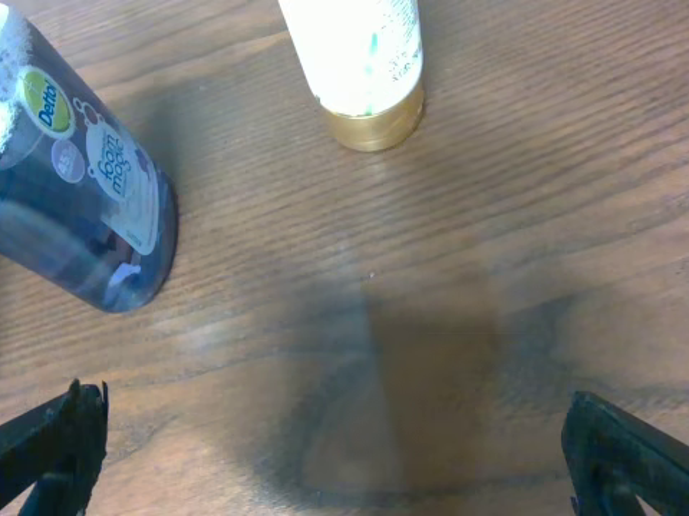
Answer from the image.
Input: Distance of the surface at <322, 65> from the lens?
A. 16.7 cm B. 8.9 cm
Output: A. 16.7 cm
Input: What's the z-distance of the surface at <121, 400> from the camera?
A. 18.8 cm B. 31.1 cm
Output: A. 18.8 cm
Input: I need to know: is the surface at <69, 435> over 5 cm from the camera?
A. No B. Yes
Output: B. Yes
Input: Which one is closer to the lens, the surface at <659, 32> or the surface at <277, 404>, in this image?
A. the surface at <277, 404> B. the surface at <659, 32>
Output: A. the surface at <277, 404>
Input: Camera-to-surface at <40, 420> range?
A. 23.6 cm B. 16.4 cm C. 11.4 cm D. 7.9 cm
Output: D. 7.9 cm
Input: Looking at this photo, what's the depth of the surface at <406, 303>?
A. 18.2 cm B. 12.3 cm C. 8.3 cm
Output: A. 18.2 cm
